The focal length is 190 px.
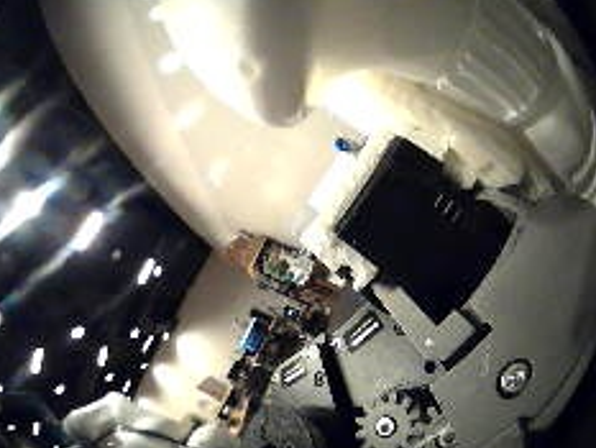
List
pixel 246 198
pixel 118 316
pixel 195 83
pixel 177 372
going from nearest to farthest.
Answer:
1. pixel 195 83
2. pixel 246 198
3. pixel 118 316
4. pixel 177 372

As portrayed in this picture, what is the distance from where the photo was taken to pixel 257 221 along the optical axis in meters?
2.197

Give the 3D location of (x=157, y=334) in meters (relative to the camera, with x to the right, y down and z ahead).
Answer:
(-4.042, 3.435, 4.393)

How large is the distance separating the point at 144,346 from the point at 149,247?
3219 mm

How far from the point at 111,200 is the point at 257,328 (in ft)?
14.529

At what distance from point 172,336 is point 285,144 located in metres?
6.662

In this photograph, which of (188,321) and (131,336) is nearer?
(131,336)

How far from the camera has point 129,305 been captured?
10.740 ft

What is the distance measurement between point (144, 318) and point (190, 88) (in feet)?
18.362

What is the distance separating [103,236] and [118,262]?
713 millimetres

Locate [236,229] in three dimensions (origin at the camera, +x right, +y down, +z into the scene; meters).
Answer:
(-0.891, 0.084, 2.737)

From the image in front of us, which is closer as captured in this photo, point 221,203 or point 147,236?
point 221,203

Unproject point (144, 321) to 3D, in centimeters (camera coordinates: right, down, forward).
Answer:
(-394.8, 272.6, 384.7)

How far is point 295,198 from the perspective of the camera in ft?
5.165

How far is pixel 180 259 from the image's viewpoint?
4822 millimetres

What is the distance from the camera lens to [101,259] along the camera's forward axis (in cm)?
241.0

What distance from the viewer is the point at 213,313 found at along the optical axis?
17.488ft

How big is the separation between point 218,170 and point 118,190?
264.2cm

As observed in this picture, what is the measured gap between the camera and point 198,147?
143.6cm

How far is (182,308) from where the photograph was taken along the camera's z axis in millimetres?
5327

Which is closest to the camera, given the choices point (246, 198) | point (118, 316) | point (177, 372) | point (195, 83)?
point (195, 83)

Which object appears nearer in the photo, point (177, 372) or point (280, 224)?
point (280, 224)

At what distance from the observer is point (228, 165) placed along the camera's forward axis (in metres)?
1.508
